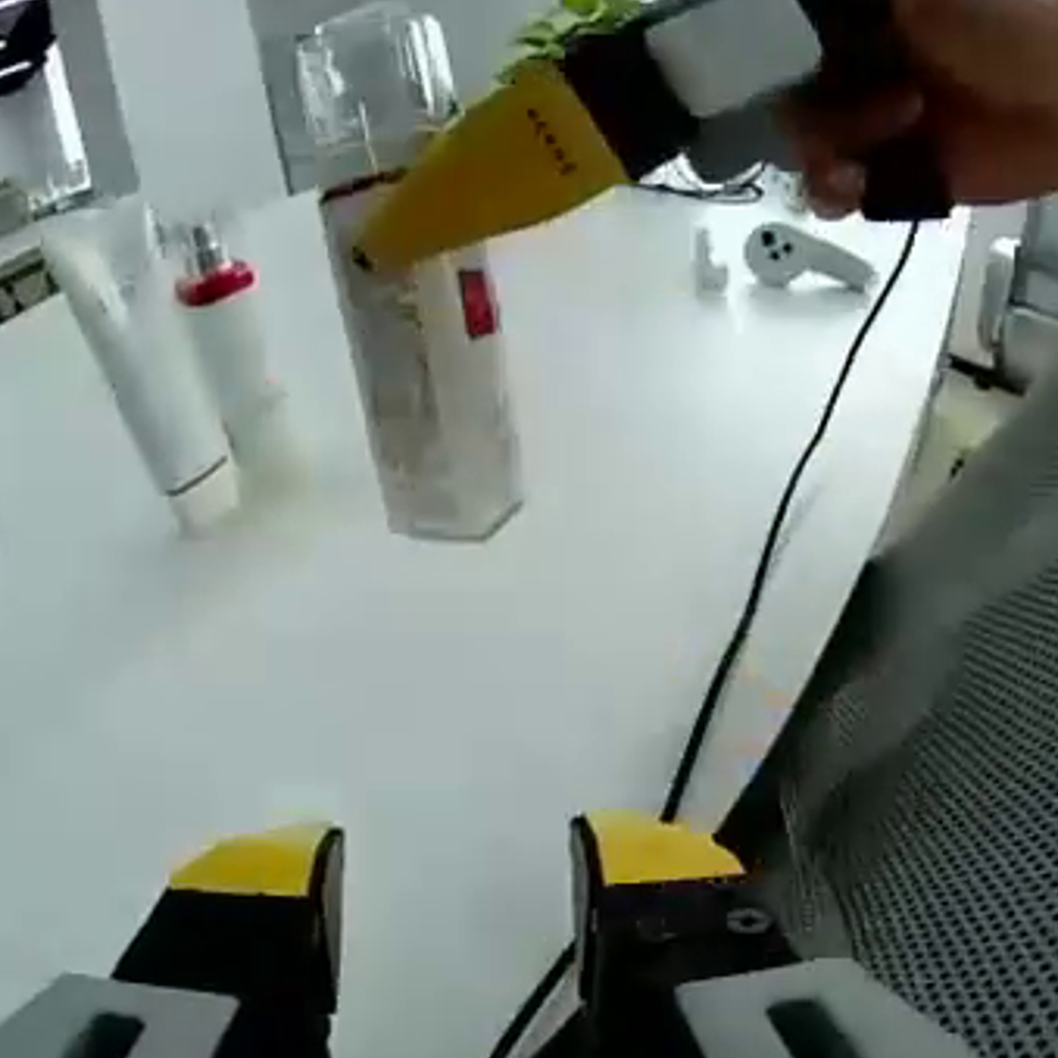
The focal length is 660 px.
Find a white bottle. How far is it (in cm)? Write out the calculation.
Pixel: (426, 341)
Endpoints: (339, 290), (486, 259)
Span in pixels = sqrt((486 - 339)^2 + (290 - 259)^2) = 150 px
Real span ≈ 3.0 cm
Distance from the camera = focal length * real span / span in pixels = 660 * 3.0 / 150 = 13.2 cm
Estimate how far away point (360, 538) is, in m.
0.329
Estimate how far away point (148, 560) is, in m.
0.339
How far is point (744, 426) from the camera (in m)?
0.362
